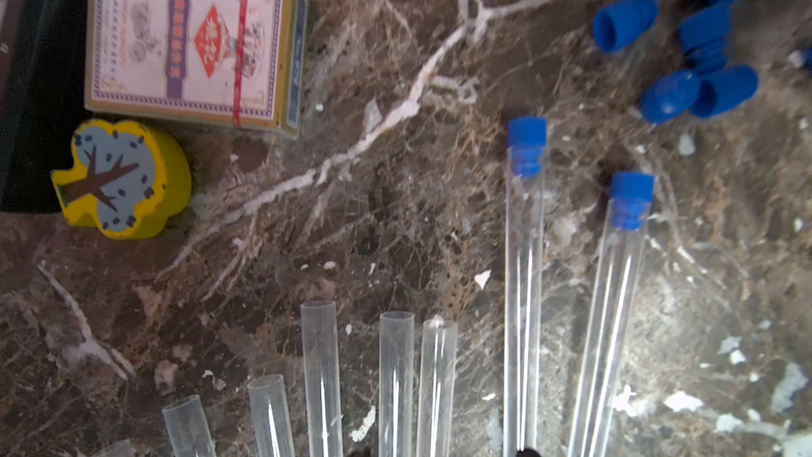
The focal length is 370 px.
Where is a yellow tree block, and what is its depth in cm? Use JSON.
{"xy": [123, 189], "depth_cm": 16.2}
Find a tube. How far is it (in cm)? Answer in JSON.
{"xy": [185, 416], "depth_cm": 17.3}
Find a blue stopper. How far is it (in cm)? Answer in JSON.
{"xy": [626, 17], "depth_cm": 13.8}
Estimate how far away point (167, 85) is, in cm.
15.3
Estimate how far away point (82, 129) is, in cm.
16.2
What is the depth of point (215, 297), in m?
0.178
